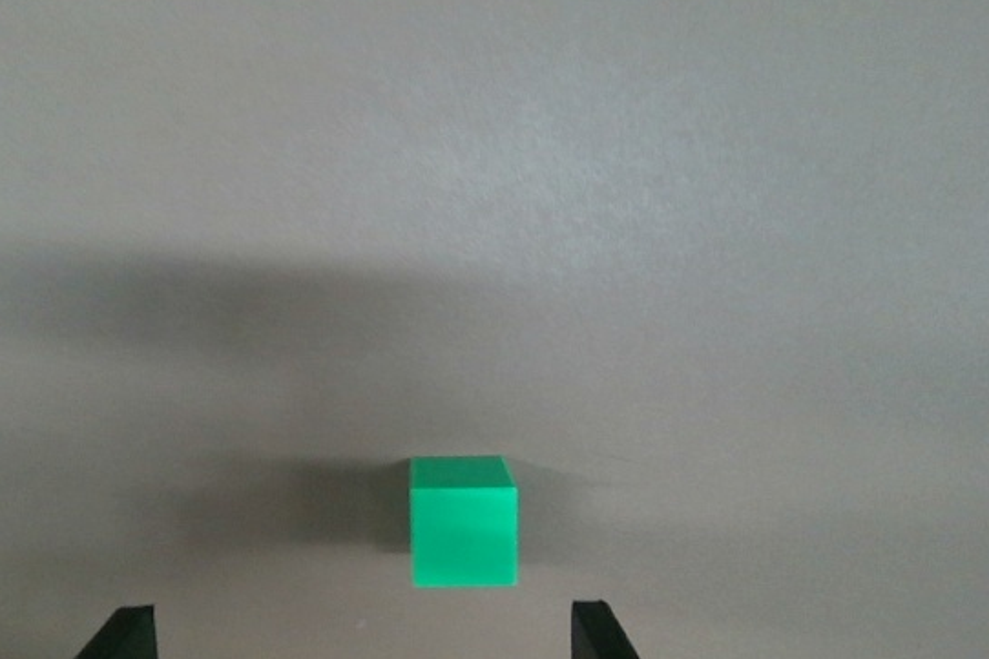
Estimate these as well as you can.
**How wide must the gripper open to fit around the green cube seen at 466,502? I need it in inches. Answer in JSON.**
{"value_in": 1.3}

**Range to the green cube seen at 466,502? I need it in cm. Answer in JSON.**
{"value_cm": 22.1}

